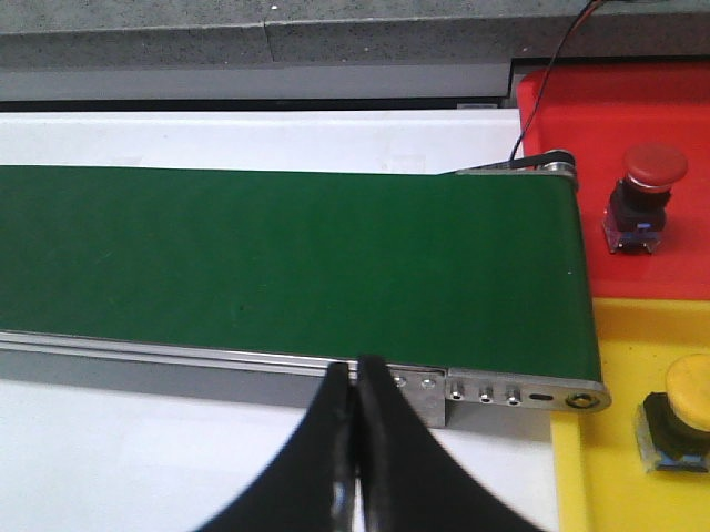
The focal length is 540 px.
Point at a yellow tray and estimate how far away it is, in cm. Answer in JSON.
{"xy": [622, 367], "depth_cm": 34.6}
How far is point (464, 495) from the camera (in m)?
0.067
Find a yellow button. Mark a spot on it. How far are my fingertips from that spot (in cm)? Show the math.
Where the fingertips would meet: at (365, 402), depth ≈ 11.7 cm
Yellow button: at (692, 394), depth ≈ 25.5 cm
Ahead = object depth − fingertip depth = 25.5 − 11.7 = 13.8 cm
Right of the fingertips ≈ 15.5 cm
Down from the fingertips ≈ 3.3 cm
Straight-line distance = √(ahead² + right² + down²) = √(13.8² + 15.5² + 3.3²) = 21.0 cm
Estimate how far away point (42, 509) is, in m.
0.333
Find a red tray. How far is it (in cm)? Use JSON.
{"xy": [622, 121], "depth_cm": 49.4}
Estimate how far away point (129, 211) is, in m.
0.391
